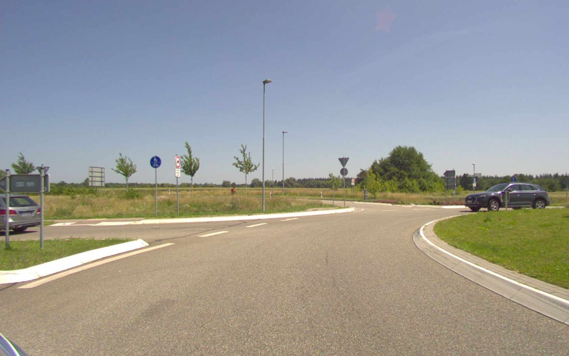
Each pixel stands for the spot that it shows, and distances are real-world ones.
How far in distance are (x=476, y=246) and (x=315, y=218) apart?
1052cm

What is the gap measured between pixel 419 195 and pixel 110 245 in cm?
5473

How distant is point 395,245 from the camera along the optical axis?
8.34 meters

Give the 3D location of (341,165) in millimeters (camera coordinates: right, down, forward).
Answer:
(4420, -929, 26425)

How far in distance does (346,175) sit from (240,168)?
557 inches

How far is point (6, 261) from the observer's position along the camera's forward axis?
649cm

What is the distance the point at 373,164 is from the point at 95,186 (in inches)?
2156

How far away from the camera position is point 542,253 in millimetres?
5907

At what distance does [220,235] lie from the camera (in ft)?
36.1

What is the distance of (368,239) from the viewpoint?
9634 mm

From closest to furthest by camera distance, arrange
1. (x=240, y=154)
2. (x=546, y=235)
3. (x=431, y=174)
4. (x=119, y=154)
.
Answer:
(x=546, y=235), (x=240, y=154), (x=119, y=154), (x=431, y=174)

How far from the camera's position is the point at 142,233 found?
41.1 feet

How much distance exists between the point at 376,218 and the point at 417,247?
8443 mm

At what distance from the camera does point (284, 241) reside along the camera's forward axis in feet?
30.9

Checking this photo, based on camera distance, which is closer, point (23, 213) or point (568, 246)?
point (568, 246)

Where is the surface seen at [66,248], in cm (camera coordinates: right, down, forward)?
(-495, 157, 789)

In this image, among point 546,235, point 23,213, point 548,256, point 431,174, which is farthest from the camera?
point 431,174

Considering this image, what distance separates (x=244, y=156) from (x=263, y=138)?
15.0 m

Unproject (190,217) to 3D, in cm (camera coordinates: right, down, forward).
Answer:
(-462, 188, 1694)

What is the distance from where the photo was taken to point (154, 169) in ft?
56.6

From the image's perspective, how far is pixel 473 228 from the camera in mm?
9288

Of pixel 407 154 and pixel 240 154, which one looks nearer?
pixel 240 154

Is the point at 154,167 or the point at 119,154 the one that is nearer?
the point at 154,167
